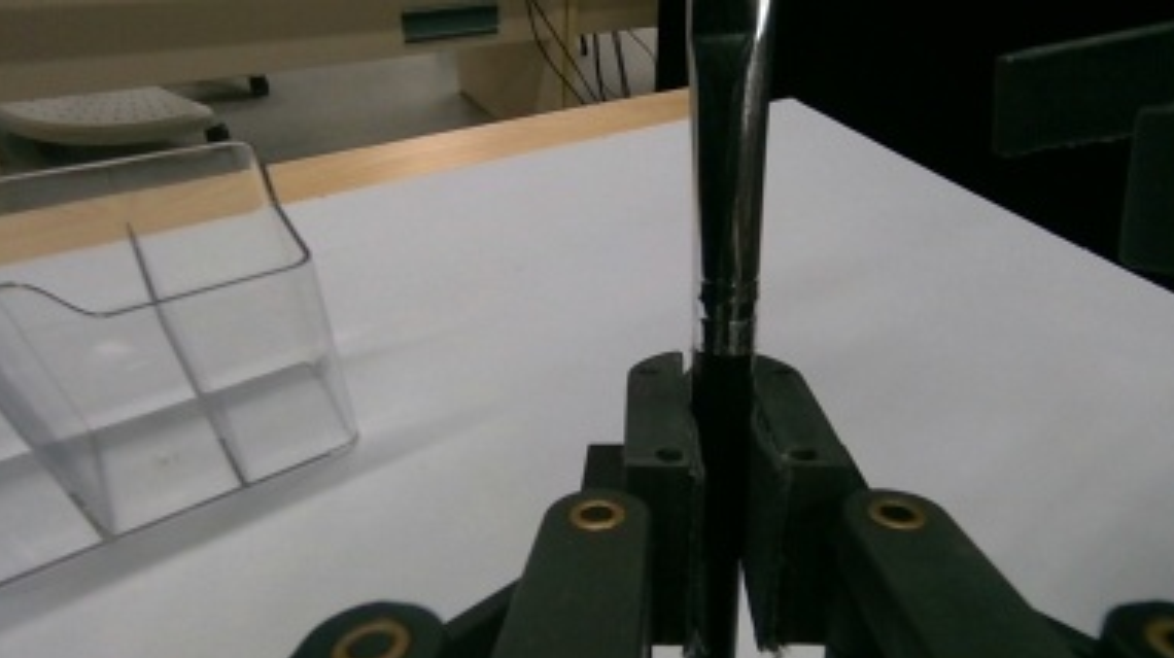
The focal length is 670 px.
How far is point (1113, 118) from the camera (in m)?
0.163
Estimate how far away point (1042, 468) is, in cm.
28.7
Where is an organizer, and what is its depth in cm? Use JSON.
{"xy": [165, 378], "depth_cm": 19.9}
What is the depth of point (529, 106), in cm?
175.7
